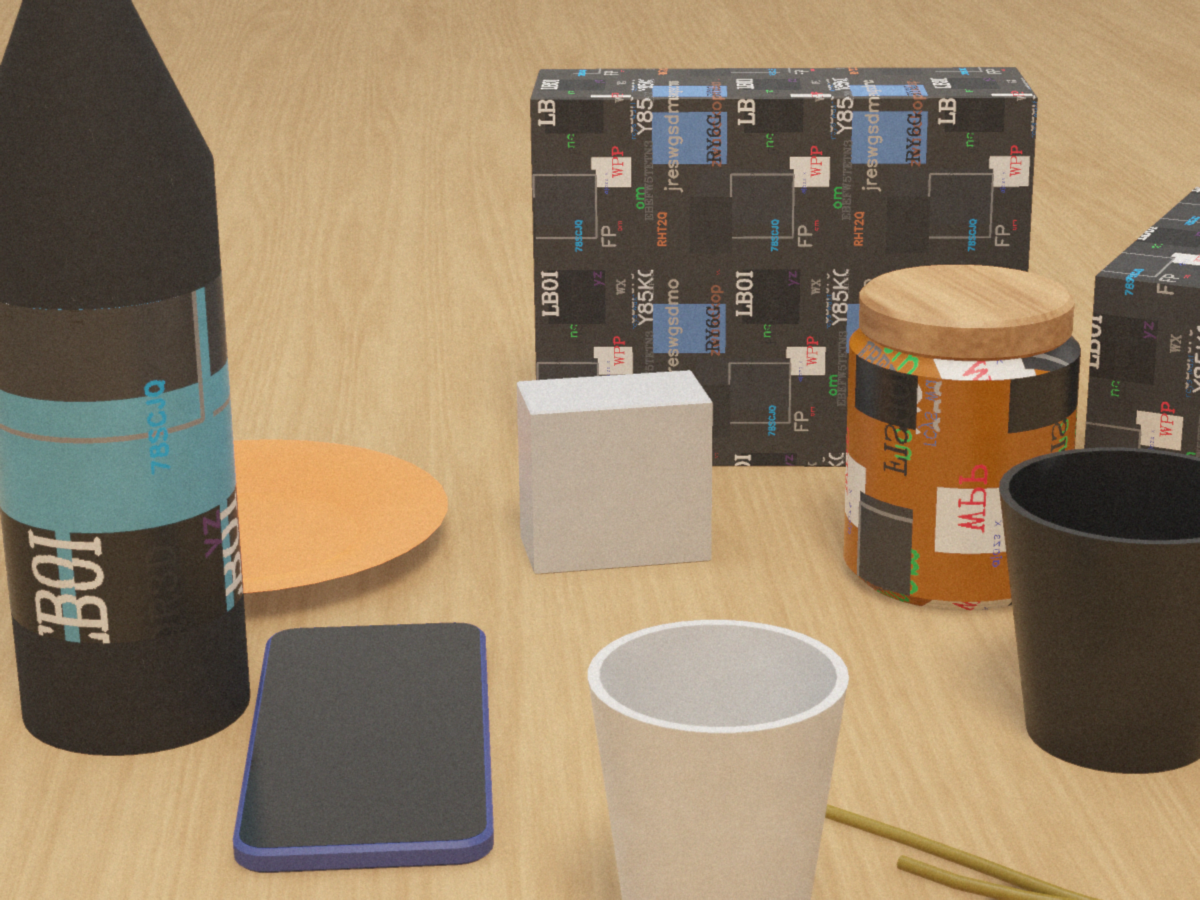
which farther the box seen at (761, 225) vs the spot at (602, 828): The box seen at (761, 225)
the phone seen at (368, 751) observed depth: 738 millimeters
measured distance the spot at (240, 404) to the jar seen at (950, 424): 389 millimeters
